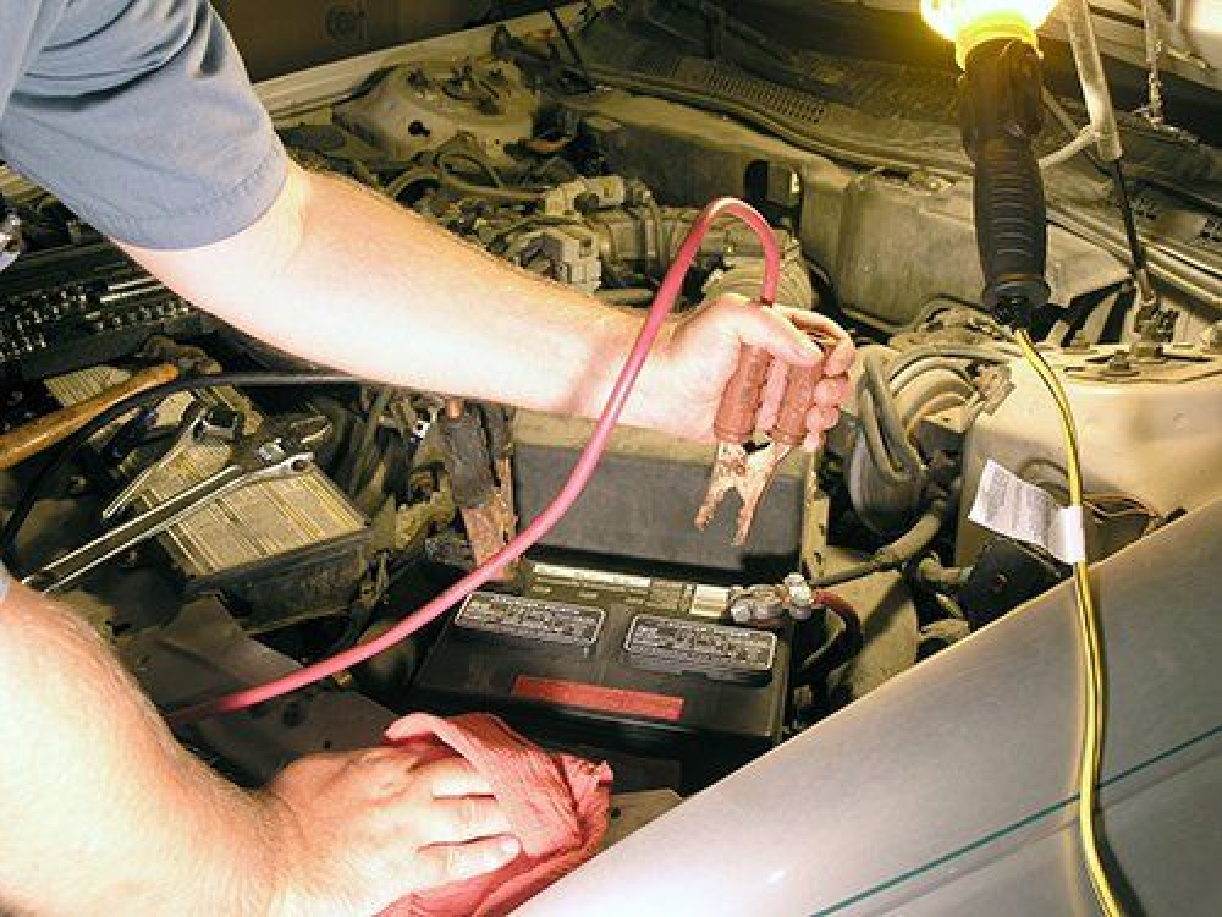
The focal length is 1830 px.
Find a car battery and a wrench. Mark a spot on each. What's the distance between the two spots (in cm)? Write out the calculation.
Car battery: at (617, 668), depth ~ 110.5 cm
Wrench: at (177, 509), depth ~ 119.4 cm
Difference across the image ~ 30.2 cm
Depth difference = 119.4 - 110.5 = 8.9 cm
Distance = sqrt(difference across the image**2 + depth difference**2) = sqrt(30.2**2 + 8.9**2) = 31.5 cm
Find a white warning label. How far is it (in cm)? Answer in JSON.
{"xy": [1027, 514], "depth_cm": 102.6}
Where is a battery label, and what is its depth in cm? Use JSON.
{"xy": [600, 698], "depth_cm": 108.9}
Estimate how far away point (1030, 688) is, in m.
0.885
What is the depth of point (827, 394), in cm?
106.0
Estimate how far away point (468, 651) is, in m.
1.130
